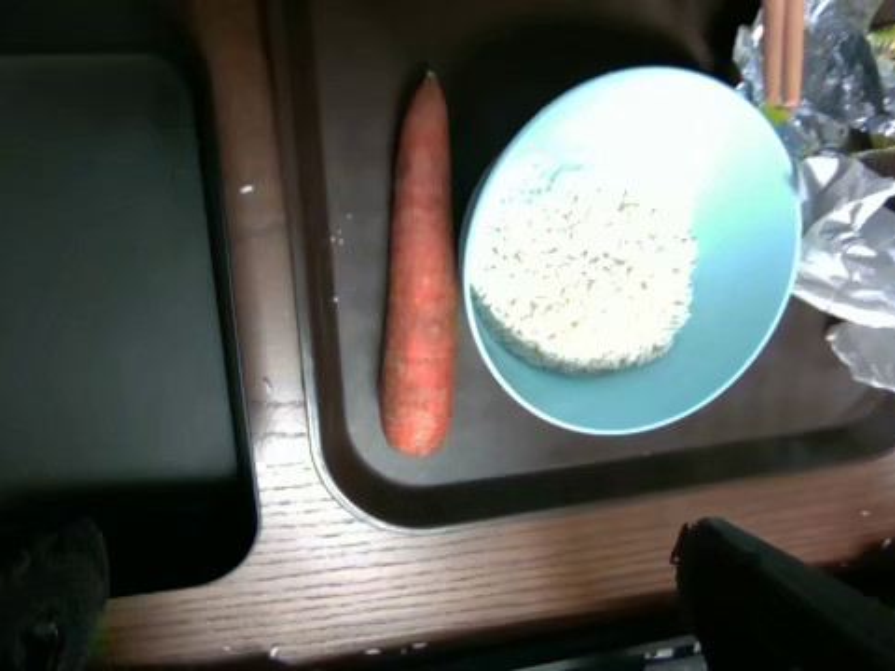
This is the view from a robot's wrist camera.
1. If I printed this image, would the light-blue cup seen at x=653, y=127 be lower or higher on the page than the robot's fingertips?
higher
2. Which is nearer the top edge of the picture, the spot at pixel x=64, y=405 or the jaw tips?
the spot at pixel x=64, y=405
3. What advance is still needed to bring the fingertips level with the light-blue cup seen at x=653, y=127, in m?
approx. 0.149 meters
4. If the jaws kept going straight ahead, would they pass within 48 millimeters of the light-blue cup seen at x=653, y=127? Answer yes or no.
no
